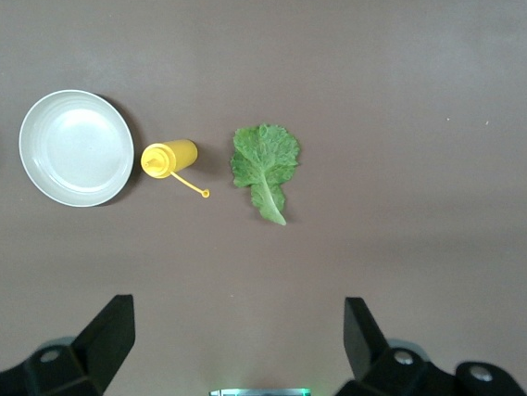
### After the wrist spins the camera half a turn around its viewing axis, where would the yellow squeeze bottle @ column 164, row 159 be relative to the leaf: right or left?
right

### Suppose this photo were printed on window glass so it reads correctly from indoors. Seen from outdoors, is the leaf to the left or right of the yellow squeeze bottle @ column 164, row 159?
left

